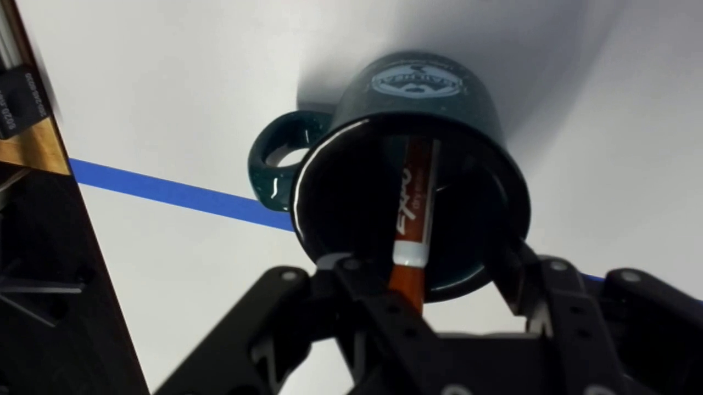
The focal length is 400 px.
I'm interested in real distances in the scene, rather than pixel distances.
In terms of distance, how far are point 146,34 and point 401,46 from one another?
0.15 meters

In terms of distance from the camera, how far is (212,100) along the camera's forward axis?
0.840 ft

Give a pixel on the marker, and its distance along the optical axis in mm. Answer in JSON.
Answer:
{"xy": [415, 204], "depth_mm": 186}

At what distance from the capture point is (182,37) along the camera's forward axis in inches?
9.22

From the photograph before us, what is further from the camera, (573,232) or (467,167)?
(573,232)

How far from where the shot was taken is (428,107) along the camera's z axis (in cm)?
14.4

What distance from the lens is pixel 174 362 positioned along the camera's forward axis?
0.47 meters

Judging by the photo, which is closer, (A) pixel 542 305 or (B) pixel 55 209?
(A) pixel 542 305

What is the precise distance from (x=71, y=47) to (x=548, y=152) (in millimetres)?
298

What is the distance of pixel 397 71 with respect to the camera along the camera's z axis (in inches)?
7.11

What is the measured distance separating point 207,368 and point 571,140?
9.03 inches

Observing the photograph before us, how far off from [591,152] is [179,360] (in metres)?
0.46

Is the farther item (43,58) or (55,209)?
(55,209)

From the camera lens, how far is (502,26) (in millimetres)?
204

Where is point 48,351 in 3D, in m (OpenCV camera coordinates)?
(-1.667, 0.827, 2.196)

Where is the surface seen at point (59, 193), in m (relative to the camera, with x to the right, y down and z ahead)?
(-1.059, -0.021, 1.446)

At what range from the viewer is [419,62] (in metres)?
0.19

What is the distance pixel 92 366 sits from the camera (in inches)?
87.94
